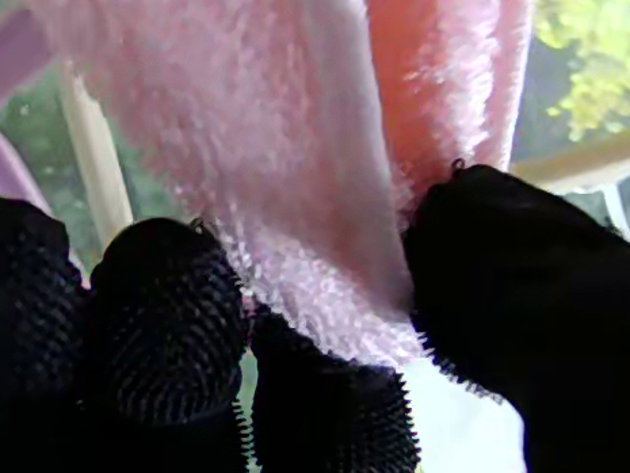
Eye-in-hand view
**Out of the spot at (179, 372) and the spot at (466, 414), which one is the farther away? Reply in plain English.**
Of the spot at (179, 372) and the spot at (466, 414), the more distant from the viewpoint is the spot at (466, 414).

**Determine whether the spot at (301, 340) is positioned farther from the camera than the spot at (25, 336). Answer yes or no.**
yes

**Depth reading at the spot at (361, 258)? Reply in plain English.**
Relative to the camera, the spot at (361, 258) sits at a depth of 9.3 cm.

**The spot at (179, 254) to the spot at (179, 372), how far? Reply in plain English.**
distance from the spot at (179, 254) to the spot at (179, 372) is roughly 1.4 cm

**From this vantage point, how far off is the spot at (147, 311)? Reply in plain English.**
Measured from the camera, the spot at (147, 311) is 8.3 cm away.

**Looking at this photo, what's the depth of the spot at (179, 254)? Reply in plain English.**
The camera sees the spot at (179, 254) at a depth of 8.5 cm.

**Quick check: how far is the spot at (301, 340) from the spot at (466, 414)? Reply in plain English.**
Taking depth into account, the spot at (301, 340) and the spot at (466, 414) are 40.7 cm apart.

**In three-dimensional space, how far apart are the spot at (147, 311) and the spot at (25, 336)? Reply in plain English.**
A string stretched from the spot at (147, 311) to the spot at (25, 336) would measure 1.4 cm.

